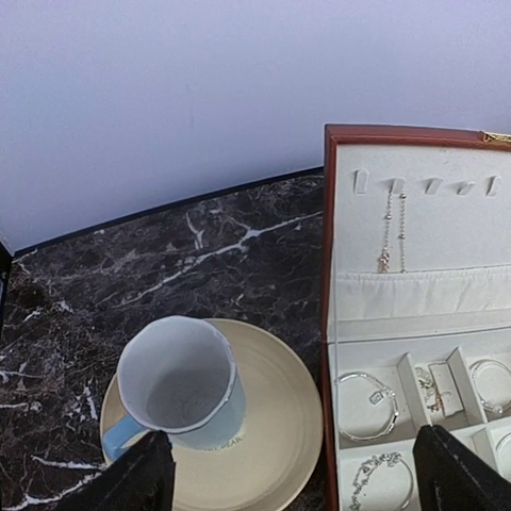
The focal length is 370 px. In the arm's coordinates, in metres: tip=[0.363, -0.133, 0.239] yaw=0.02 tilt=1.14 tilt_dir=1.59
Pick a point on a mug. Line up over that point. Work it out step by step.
Mug: at (181, 383)
Going straight down, the gripper lands at: (292, 495)
Error right in the image ~ -0.092 m
Error up in the image ~ 0.089 m
Image right, in the arm's axes = (cos(yaw), sin(yaw)) = (cos(0.02), sin(0.02)) = (1.000, 0.020)
Image up, in the arm's axes = (-sin(yaw), cos(yaw)) = (-0.020, 1.000)
Move = error right * image right + error up * image up = -0.092 * (1.000, 0.020) + 0.089 * (-0.020, 1.000) = (-0.094, 0.087) m
Target = tip + move = (0.363, -0.133) + (-0.094, 0.087) = (0.269, -0.046) m
Length of the move = sqrt((-0.094)**2 + 0.087**2) = 0.128 m
Lined up to begin with (within 0.02 m)? 0.128 >= 0.02, so no
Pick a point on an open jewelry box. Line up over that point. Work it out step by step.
Open jewelry box: at (329, 245)
Going straight down, the gripper lands at: (292, 495)
Error right in the image ~ 0.026 m
Error up in the image ~ 0.150 m
Image right, in the arm's axes = (cos(yaw), sin(yaw)) = (cos(0.02), sin(0.02)) = (1.000, 0.020)
Image up, in the arm's axes = (-sin(yaw), cos(yaw)) = (-0.020, 1.000)
Move = error right * image right + error up * image up = 0.026 * (1.000, 0.020) + 0.150 * (-0.020, 1.000) = (0.023, 0.151) m
Target = tip + move = (0.363, -0.133) + (0.023, 0.151) = (0.386, 0.018) m
Length of the move = sqrt(0.023**2 + 0.151**2) = 0.153 m
Lined up to begin with (within 0.02 m)? 0.153 >= 0.02, so no
